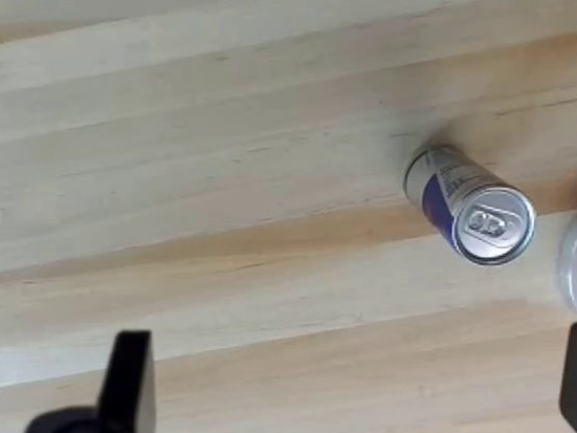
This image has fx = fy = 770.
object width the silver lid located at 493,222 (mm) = 51
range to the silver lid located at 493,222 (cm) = 47.2
